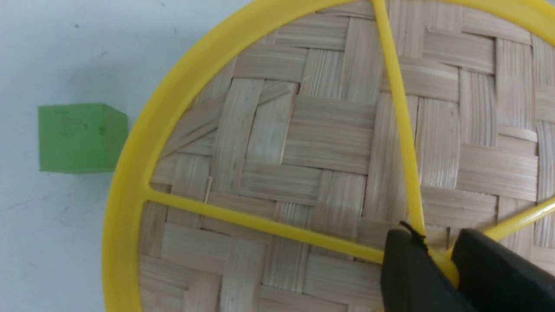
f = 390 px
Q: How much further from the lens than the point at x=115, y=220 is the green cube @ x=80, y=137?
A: ~6.9cm
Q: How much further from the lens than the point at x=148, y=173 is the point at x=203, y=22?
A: ~10.8cm
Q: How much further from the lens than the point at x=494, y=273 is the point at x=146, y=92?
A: ~15.8cm
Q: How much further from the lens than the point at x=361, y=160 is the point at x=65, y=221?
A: ~11.1cm
